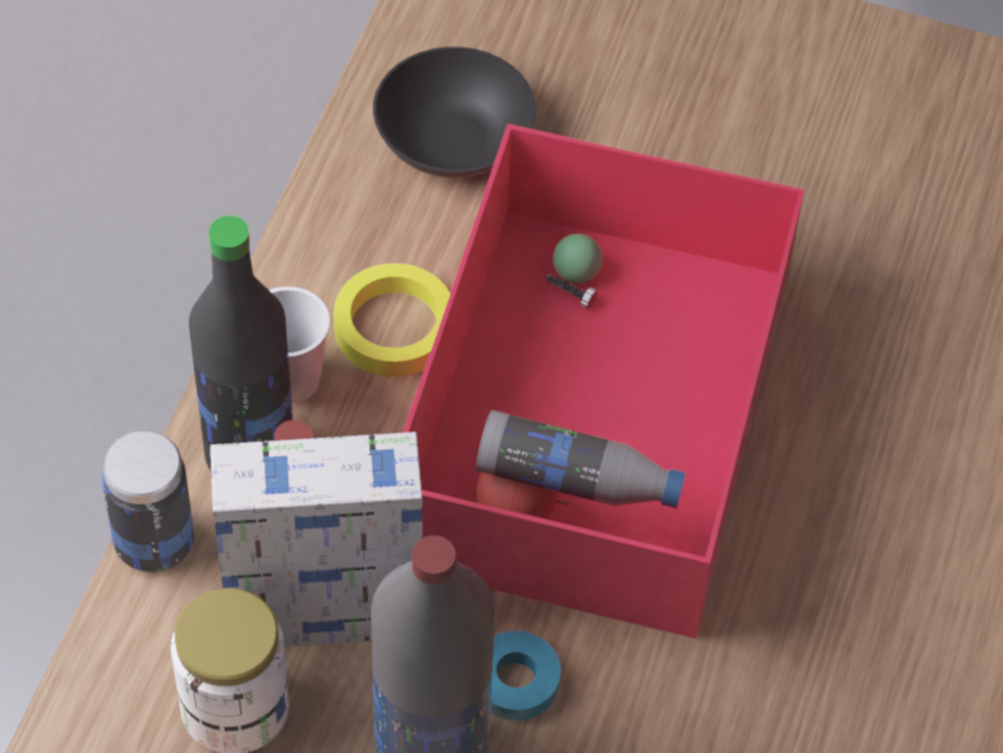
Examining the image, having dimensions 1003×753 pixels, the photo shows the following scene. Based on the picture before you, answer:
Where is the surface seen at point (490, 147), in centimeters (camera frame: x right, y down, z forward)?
(-1.0, -20.8, 244.8)

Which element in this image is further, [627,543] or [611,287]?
[611,287]

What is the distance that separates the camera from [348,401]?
7.523ft

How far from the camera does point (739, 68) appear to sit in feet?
8.25

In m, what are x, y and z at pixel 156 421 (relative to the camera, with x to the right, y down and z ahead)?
(-0.424, 0.055, 3.311)

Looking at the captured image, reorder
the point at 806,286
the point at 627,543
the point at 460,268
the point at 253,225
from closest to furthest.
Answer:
the point at 627,543, the point at 460,268, the point at 806,286, the point at 253,225

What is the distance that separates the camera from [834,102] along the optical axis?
98.22 inches

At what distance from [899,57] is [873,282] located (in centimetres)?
26.7

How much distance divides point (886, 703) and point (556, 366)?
1.348ft

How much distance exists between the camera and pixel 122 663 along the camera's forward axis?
2.15 metres

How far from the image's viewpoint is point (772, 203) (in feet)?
7.55

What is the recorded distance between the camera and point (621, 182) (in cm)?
233.2

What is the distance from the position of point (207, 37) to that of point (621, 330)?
1.48 metres

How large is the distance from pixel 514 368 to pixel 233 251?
14.89 inches

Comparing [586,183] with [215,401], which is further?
[586,183]

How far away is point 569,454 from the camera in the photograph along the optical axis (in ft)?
6.96

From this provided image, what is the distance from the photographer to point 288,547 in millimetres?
2031
